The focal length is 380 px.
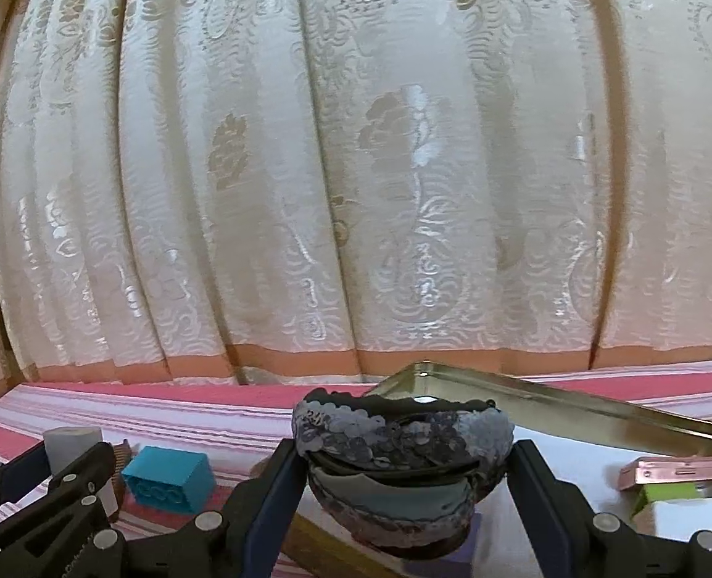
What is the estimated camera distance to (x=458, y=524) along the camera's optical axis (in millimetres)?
80

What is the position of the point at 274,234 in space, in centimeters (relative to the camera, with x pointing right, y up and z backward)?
(-8.3, 5.7, -37.8)

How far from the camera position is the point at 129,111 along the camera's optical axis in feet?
1.109

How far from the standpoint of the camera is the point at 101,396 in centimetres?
41.7

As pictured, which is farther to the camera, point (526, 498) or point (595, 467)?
point (595, 467)

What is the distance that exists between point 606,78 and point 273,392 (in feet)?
1.654

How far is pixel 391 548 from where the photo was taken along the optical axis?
0.291ft

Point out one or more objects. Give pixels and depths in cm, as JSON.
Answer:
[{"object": "sequined pouch", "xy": [401, 446], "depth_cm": 9.7}, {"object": "green-and-white box", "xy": [678, 508], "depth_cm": 10.9}, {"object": "pink case", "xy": [678, 471], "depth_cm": 14.7}, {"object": "purple block", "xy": [450, 564], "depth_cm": 14.9}, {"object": "blue brick", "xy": [169, 477], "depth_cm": 22.2}]

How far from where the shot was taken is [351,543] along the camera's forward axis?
0.482 ft

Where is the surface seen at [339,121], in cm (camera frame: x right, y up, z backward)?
(-2.1, 17.2, -36.1)

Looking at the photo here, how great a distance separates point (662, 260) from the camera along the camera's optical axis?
0.329m

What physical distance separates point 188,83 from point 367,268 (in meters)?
0.325

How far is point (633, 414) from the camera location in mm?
216

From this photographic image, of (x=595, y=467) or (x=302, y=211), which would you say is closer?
(x=595, y=467)

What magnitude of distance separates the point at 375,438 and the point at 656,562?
0.081 metres

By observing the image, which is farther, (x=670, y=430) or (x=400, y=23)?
(x=400, y=23)

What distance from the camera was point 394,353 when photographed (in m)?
0.408

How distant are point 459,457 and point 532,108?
1.190 ft
